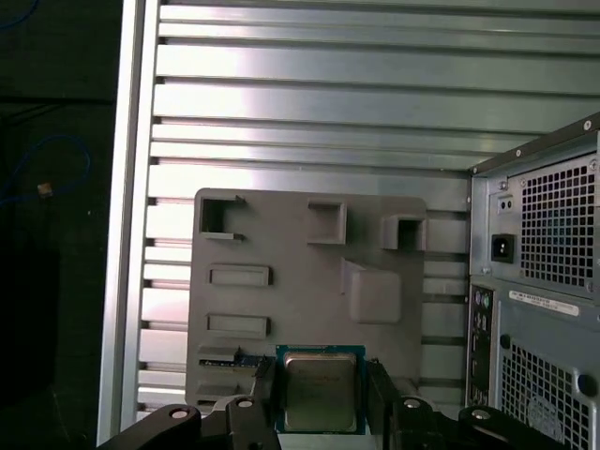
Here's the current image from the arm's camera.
Query: What's the distance from my viewpoint to pixel (x=79, y=233) in centimeters?
Result: 122.5 cm.
Query: Depth estimate for pixel (x=586, y=67), please. Answer in centimeters.
Result: 35.5 cm.
Query: In this picture, how far from the camera is pixel (x=33, y=200) in centimeters?
Result: 122.9 cm.
Query: Distance of pixel (x=540, y=239) from the lens in centimeters?
Result: 26.2 cm.
Query: Pixel (x=472, y=190) and pixel (x=180, y=346): distance in centimeters?
Result: 31.4 cm.
Query: For the log: distance between pixel (x=540, y=239) and pixel (x=79, y=233) in centimeters?
Result: 132.4 cm.
Query: Estimate how far from the lens pixel (x=439, y=287) is. Answer in centimeters.
Result: 35.3 cm.
